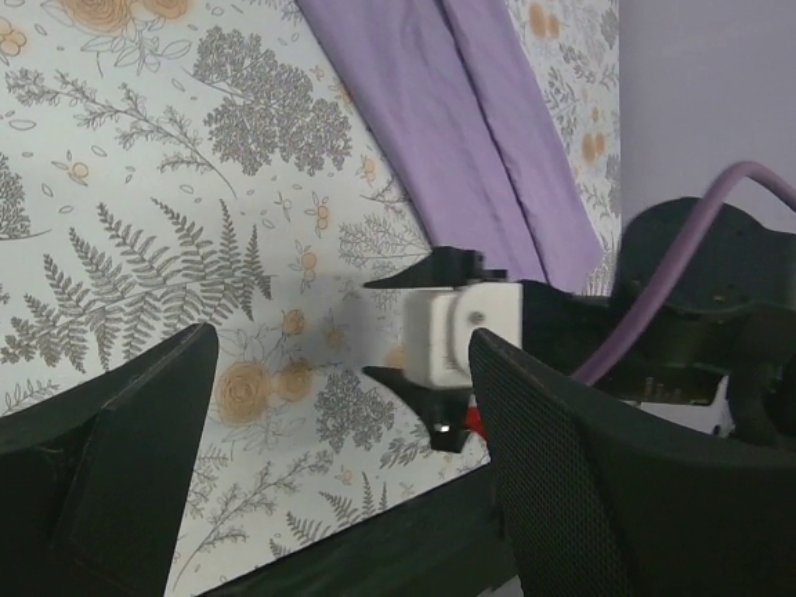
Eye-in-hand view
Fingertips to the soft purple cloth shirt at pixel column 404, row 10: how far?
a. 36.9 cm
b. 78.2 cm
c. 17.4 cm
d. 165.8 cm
a.
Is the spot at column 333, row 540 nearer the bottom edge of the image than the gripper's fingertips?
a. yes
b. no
a.
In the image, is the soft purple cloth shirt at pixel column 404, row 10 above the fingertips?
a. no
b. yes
b.
